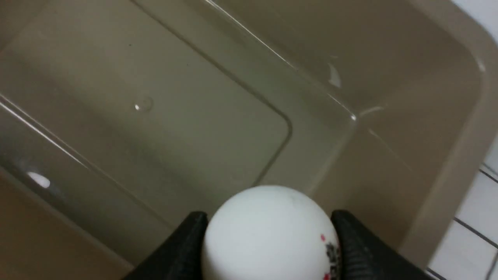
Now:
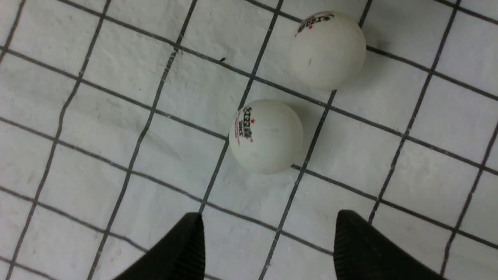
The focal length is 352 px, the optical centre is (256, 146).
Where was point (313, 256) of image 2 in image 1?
out of view
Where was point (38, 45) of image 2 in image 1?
out of view
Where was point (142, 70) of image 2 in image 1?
out of view
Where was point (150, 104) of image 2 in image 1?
out of view
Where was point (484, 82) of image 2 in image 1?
out of view
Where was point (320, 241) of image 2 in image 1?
out of view
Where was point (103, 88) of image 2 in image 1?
out of view
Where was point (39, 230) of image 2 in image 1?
out of view
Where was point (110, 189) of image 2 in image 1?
out of view
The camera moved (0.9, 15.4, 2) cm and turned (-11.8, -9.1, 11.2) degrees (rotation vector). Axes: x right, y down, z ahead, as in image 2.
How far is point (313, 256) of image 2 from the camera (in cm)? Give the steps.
Same point in image 1: out of view, so can't triangulate
Depth ≈ 21.0 cm
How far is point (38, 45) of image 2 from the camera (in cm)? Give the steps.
Same point in image 1: out of view, so can't triangulate
Depth ≈ 21.0 cm
